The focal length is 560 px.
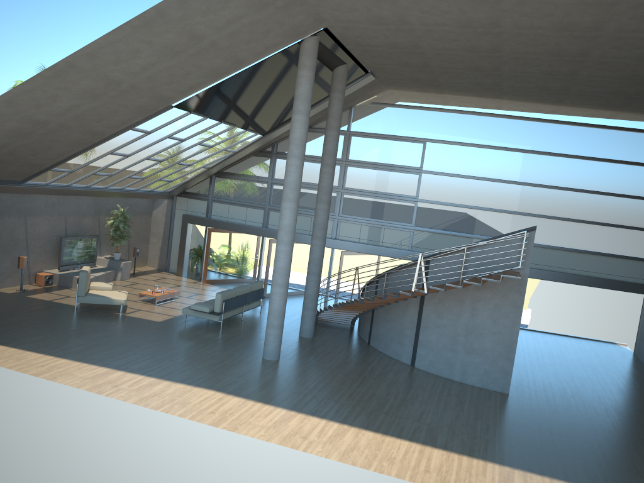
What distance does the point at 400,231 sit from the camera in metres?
17.6

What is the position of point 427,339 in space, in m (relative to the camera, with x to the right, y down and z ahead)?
(2.41, 2.25, 12.75)

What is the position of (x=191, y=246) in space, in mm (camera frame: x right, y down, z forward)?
(-5275, 191, 22546)

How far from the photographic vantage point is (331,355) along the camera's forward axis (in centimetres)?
1306

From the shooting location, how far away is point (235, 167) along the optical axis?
1949cm

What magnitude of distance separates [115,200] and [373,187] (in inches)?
352

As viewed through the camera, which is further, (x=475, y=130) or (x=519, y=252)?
(x=475, y=130)

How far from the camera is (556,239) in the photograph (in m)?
16.8

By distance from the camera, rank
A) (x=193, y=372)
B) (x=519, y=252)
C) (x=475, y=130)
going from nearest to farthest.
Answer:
(x=193, y=372) < (x=519, y=252) < (x=475, y=130)

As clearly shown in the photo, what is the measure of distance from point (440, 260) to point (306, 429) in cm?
532

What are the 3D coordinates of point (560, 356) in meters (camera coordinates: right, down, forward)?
(6.74, 3.26, 15.75)

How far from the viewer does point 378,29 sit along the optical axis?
36.7ft

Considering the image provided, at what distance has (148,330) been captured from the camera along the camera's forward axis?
13180mm

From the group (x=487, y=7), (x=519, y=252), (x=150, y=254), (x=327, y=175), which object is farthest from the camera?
(x=150, y=254)

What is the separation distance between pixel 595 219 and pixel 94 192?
49.0 ft

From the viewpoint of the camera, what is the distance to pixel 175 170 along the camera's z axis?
17.7 m

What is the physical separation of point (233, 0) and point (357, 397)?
7.39 metres

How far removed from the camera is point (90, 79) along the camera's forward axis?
10.1 m

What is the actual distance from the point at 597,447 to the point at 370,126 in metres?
11.2

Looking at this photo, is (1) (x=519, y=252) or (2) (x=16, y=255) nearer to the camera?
(1) (x=519, y=252)

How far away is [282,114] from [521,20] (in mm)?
7749

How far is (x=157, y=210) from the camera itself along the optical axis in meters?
21.3

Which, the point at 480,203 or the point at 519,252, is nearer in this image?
the point at 519,252
